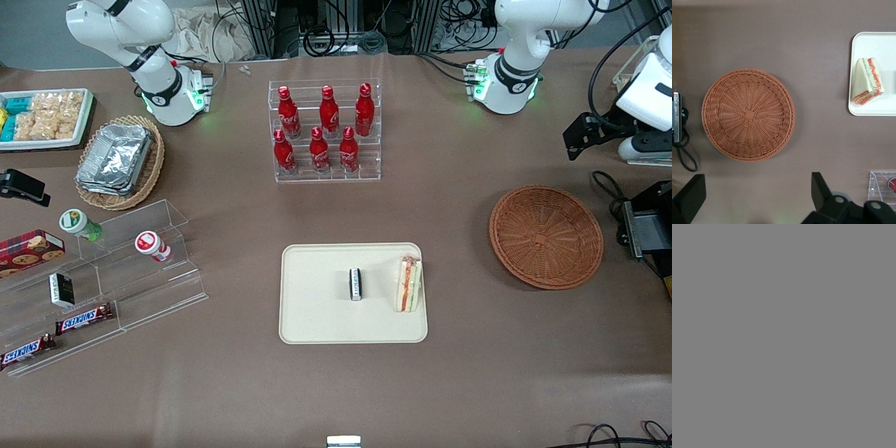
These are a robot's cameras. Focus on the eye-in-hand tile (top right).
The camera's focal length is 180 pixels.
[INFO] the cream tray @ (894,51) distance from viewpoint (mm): 581
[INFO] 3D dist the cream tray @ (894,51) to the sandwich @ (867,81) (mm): 172
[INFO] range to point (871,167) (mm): 639
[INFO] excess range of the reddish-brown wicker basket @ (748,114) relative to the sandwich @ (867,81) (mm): 90
